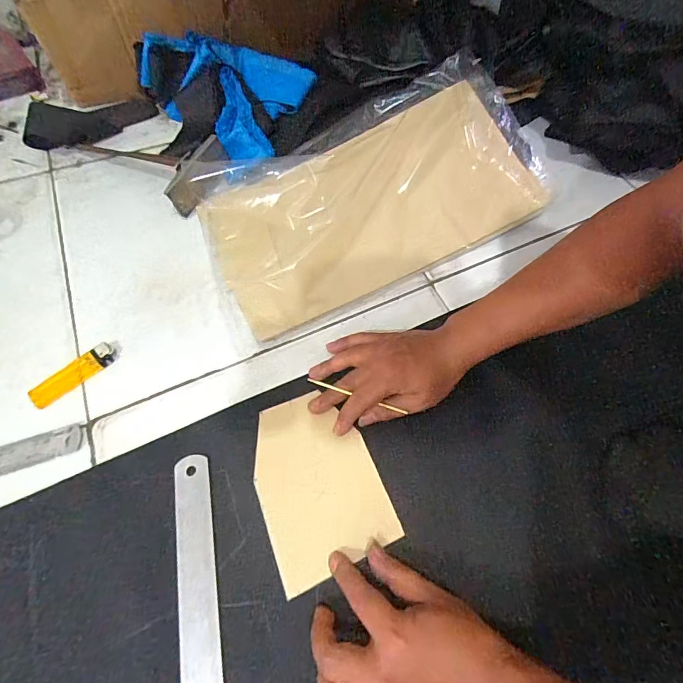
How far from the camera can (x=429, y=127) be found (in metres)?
0.542

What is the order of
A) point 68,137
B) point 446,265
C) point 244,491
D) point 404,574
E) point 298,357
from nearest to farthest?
point 404,574 < point 244,491 < point 298,357 < point 446,265 < point 68,137

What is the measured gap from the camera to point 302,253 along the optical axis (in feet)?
1.736

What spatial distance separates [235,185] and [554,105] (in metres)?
0.559

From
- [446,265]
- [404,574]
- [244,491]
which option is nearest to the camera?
[404,574]

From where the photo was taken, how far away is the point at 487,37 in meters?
0.568

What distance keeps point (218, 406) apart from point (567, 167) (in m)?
0.620

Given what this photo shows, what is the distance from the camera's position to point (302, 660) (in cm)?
36.2

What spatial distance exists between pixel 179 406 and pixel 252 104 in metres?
0.430

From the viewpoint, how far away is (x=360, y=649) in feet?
1.061

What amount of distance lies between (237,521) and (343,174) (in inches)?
16.82

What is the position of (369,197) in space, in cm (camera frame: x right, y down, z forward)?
(4.1, -20.4, 55.2)

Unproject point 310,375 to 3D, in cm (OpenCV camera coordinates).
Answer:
(-3.0, 3.2, 45.4)

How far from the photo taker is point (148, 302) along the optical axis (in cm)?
51.1

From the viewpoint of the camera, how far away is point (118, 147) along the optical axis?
0.608m

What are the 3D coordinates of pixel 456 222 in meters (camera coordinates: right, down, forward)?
(0.165, -0.171, 0.551)

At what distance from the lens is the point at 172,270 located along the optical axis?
522 mm

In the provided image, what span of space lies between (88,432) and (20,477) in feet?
0.197

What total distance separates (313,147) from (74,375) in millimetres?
399

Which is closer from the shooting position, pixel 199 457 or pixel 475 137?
pixel 199 457

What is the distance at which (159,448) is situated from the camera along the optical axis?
16.82 inches

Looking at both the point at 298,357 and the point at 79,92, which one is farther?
the point at 79,92

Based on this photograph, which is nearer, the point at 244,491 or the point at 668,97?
the point at 244,491
